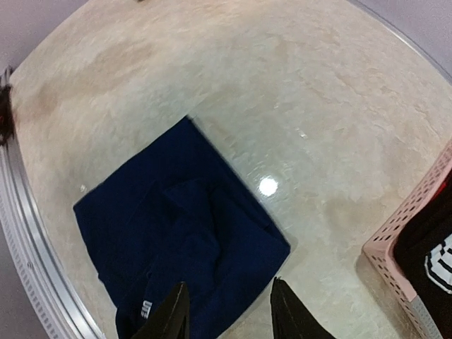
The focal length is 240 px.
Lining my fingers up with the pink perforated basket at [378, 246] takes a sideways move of one hundred fifty-four millimetres right.
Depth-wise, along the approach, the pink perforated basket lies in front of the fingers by eighty-eight millimetres.
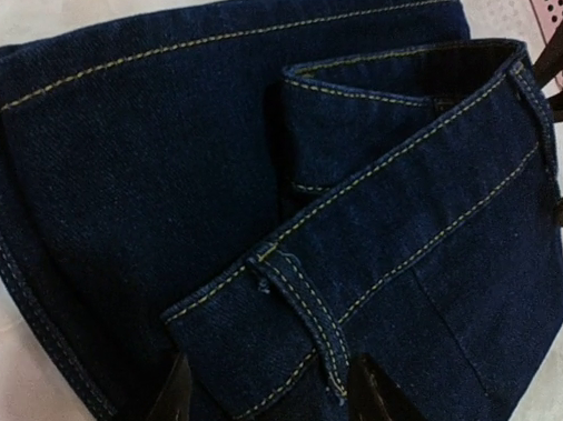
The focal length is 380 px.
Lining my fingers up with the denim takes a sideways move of two millimetres right.
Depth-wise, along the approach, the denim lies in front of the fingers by fifty-eight millimetres.
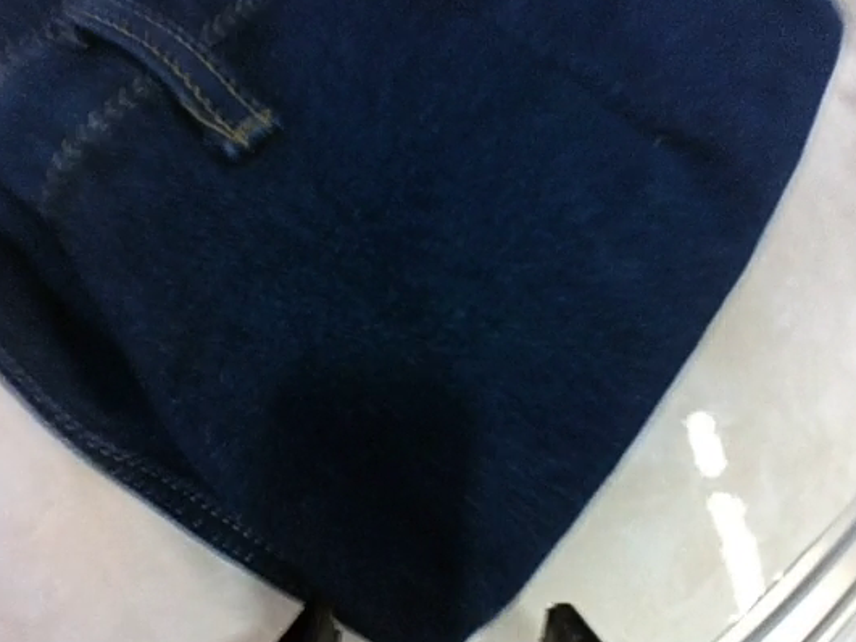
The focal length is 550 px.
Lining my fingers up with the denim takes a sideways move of sixteen millimetres left.
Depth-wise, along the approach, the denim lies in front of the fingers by thirty-eight millimetres.
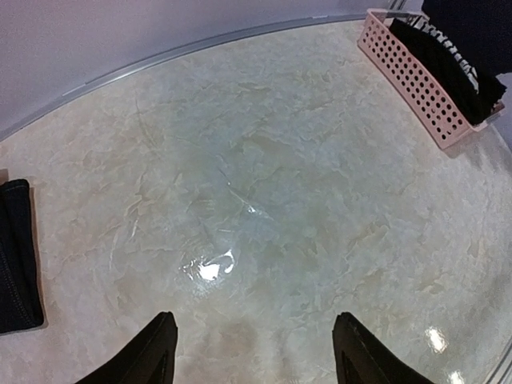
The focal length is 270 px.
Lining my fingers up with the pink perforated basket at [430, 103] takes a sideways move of two hundred ninety millimetres right.
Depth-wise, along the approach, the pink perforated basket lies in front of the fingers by three hundred thirty-three millimetres.
